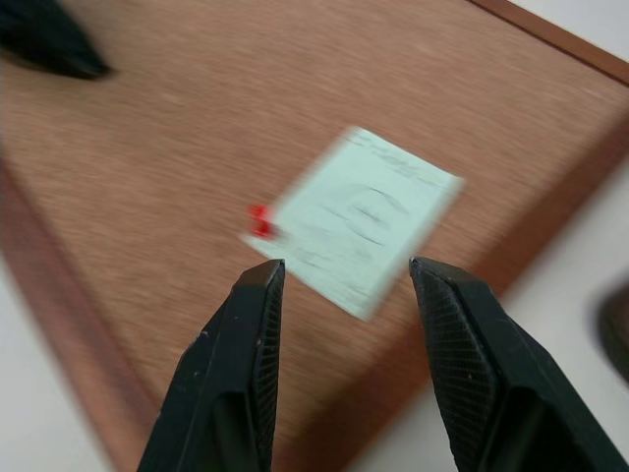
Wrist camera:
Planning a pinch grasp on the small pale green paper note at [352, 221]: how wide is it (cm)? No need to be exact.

Probably around 5 cm.

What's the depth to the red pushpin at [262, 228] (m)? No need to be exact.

Close to 0.14 m.

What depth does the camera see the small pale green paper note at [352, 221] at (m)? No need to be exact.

Somewhere near 0.15 m.

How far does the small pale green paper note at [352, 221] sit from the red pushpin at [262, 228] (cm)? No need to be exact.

3 cm

